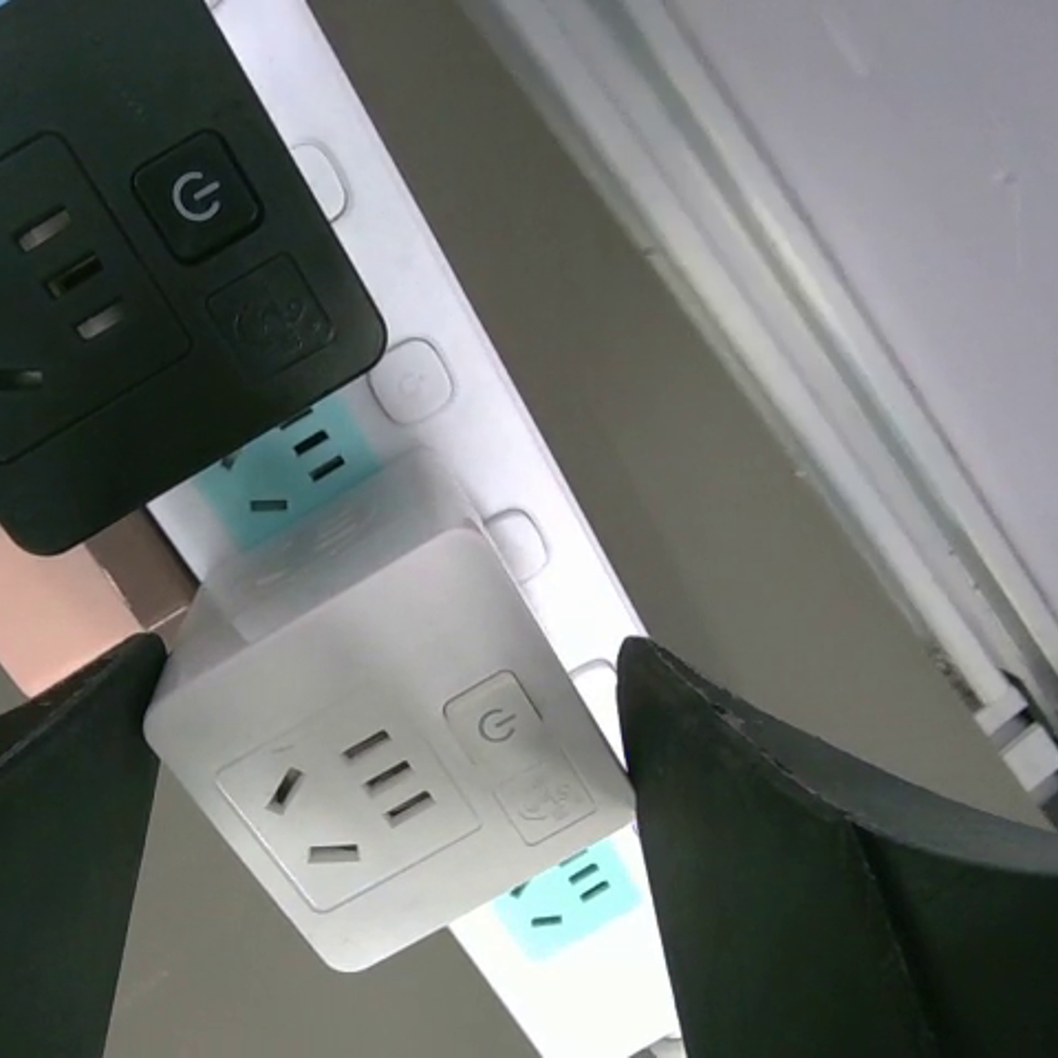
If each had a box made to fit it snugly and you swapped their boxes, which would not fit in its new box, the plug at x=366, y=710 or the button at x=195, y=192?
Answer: the plug
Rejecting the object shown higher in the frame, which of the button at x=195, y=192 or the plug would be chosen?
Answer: the plug
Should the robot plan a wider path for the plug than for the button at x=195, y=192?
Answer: yes
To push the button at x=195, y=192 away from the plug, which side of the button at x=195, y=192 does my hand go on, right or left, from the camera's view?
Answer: right
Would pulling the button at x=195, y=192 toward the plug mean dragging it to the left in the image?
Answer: no
